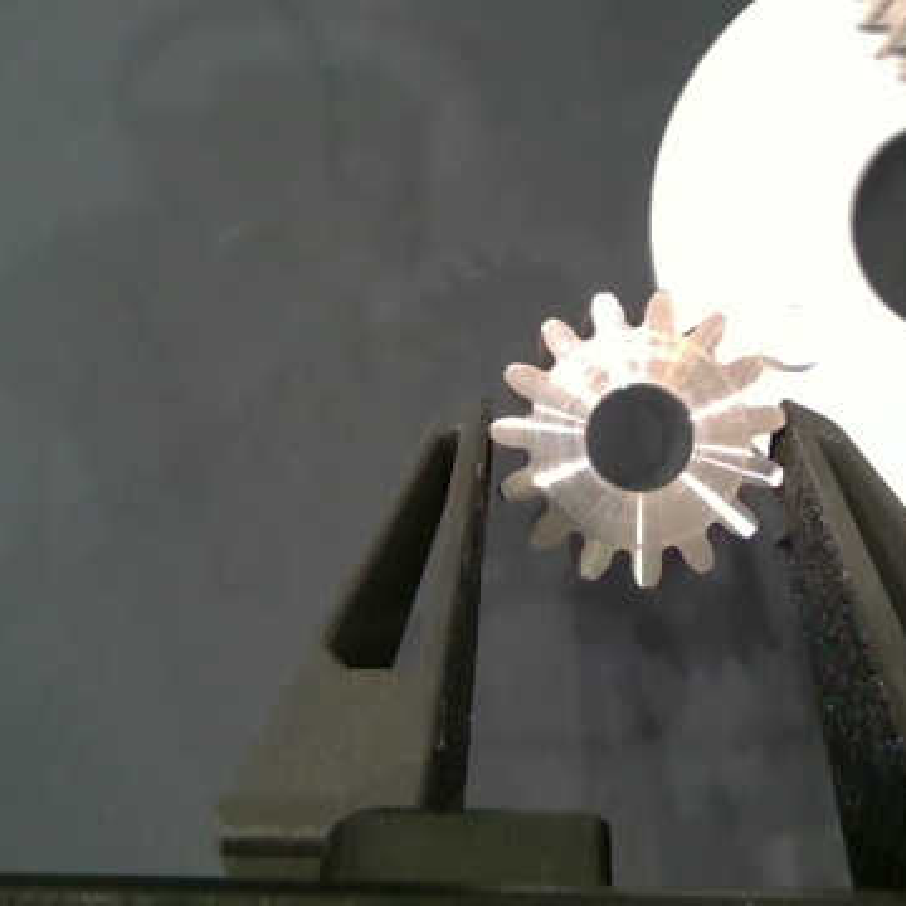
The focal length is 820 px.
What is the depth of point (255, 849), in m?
0.065
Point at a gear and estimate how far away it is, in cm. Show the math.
Position in the image: (648, 361)
Endpoints: (633, 329), (644, 588)
Size in pixels = sqrt((644 - 633)^2 + (588 - 329)^2) = 259 px
Physical size ≈ 3.7 cm
Distance from the camera = focal length * physical size / size in pixels = 820 * 3.7 / 259 = 11.7 cm
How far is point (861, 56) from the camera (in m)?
0.190
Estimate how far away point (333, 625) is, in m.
0.081
